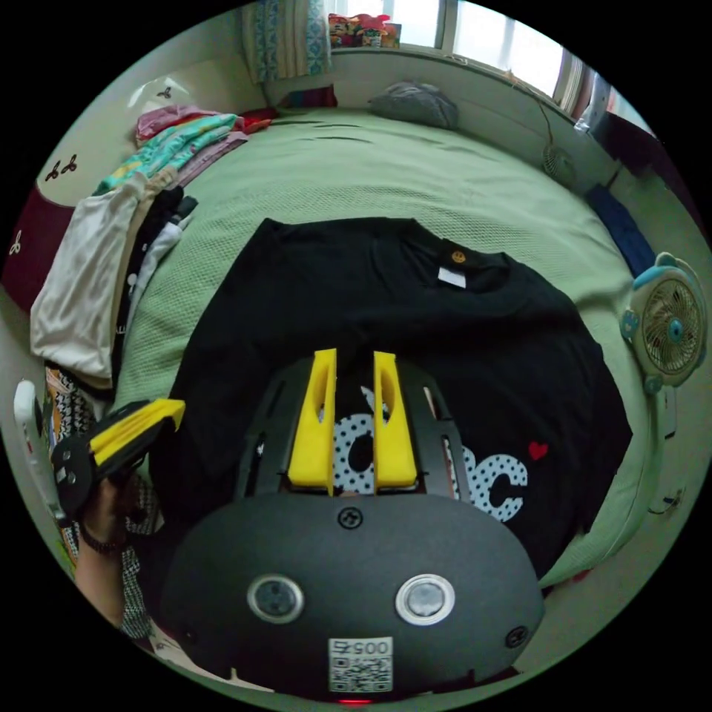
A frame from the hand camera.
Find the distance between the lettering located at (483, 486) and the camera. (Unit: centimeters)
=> about 16.2 centimeters
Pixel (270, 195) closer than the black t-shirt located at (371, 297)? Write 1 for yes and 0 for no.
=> 0
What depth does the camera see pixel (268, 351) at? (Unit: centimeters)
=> about 19.5 centimeters
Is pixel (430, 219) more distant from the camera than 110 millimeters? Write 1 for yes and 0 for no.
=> 1
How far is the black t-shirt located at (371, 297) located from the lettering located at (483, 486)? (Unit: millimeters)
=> about 225 millimeters
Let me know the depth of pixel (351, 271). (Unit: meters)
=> about 0.225 meters
